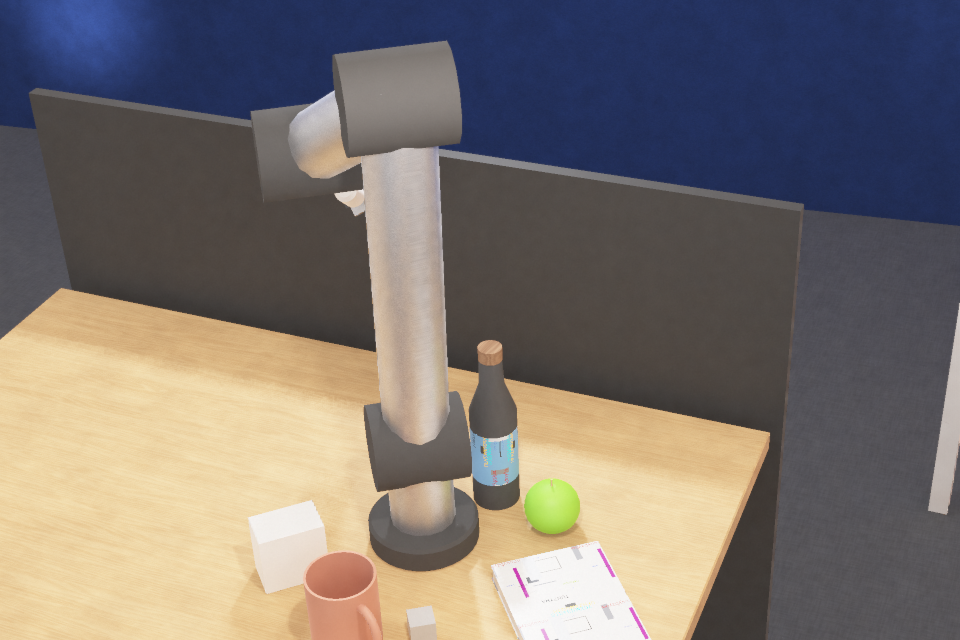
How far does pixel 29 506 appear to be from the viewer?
1.999 metres

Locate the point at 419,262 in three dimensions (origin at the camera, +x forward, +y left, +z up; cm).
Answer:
(161.9, 6.4, 6.1)

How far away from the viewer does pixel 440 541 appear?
73.03 inches

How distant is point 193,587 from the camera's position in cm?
185.6

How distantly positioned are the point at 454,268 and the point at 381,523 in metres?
0.440

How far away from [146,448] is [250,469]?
0.520 ft

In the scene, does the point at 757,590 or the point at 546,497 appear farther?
the point at 757,590

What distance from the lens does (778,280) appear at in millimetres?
1979

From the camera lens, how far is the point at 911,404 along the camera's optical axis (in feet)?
11.327

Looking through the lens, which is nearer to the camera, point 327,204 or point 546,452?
point 546,452

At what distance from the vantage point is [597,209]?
79.87 inches

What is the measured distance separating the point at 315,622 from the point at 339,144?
0.539 m

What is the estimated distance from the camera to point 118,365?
7.428 feet

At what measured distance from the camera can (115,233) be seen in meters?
2.398

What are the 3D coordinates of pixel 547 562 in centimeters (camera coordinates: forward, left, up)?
(183.7, -8.1, -29.0)

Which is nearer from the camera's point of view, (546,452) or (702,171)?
(546,452)

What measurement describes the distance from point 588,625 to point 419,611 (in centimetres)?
19.4

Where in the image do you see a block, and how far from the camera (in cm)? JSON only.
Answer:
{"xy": [421, 623], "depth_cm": 174.7}
